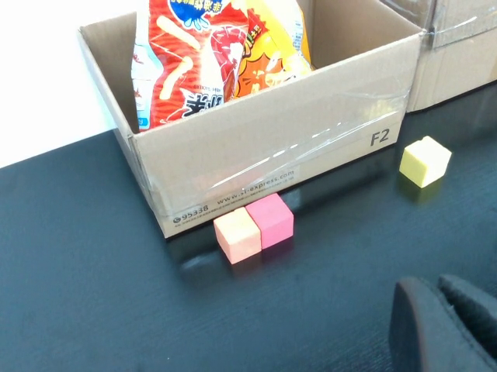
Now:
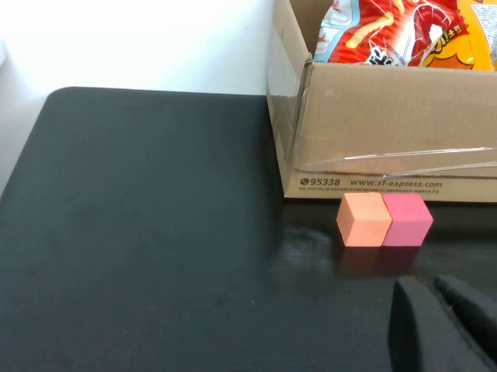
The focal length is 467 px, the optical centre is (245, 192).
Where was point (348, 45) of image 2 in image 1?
[162, 97]
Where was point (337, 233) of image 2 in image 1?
[222, 252]
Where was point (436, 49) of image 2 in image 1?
[246, 52]
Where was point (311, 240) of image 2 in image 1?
[202, 271]
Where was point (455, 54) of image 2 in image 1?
[263, 53]
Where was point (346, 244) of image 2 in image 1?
[232, 262]
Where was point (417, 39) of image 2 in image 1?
[222, 64]
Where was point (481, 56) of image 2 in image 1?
[285, 48]
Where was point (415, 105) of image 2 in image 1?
[241, 130]
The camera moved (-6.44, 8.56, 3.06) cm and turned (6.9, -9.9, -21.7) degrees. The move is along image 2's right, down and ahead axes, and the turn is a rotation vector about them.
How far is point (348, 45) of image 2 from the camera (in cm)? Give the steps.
Same point in image 1: (162, 97)
Lens distortion: small
With the camera's turn undone = (162, 97) rotated by (-6.9, 9.9, 21.7) degrees = (272, 146)
Parallax in y = 146 - 45 = 101 px
Pixels from centre = 146 - 192 = -46 px
Depth = (focal length × move down - pixels from centre × move ahead) / parallax = (467 × 8.56 - (-46) × 3.06) / 101 = (3997.52 - (-140.76)) / 101 = 4138.28 / 101 = 41.0 cm
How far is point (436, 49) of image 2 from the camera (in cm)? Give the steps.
Same point in image 1: (246, 52)
Lens distortion: small
With the camera's turn undone = (246, 52) rotated by (-6.9, 9.9, 21.7) degrees = (366, 133)
Parallax in y = 133 - 49 = 84 px
Pixels from centre = 133 - 192 = -59 px
Depth = (focal length × move down - pixels from centre × move ahead) / parallax = (467 × 8.56 - (-59) × 3.06) / 84 = (3997.52 - (-180.54)) / 84 = 4178.06 / 84 = 49.7 cm
